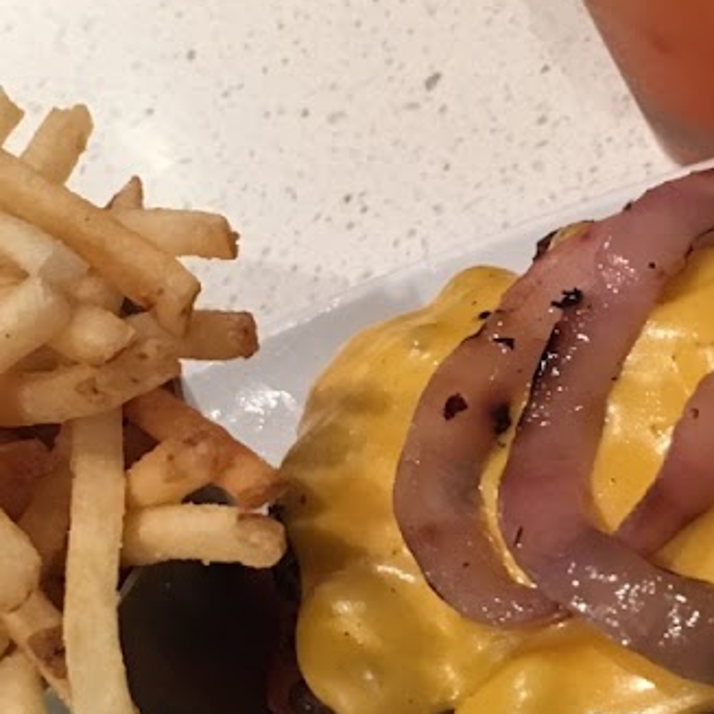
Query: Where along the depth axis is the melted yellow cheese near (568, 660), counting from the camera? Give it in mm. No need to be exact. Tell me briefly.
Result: Its depth is about 428 mm.
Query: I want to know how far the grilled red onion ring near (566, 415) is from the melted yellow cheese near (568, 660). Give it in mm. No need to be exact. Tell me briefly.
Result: That's roughly 38 mm.
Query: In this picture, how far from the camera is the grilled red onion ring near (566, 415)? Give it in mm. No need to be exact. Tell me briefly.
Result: It's about 436 mm away.
